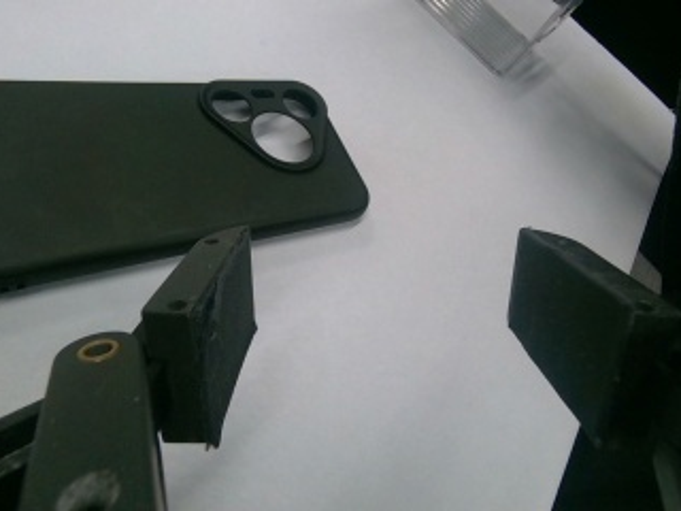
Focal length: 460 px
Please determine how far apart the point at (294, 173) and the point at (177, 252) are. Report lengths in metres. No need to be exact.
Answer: I get 0.06 metres.
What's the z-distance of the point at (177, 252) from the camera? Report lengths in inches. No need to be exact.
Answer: Roughly 6 inches.
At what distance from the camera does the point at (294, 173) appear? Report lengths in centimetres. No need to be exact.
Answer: Maybe 20 centimetres.
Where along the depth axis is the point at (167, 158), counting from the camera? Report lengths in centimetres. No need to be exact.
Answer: About 17 centimetres.
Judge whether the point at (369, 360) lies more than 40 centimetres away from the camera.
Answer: No.
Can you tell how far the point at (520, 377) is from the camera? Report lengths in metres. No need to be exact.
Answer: 0.22 metres from the camera.
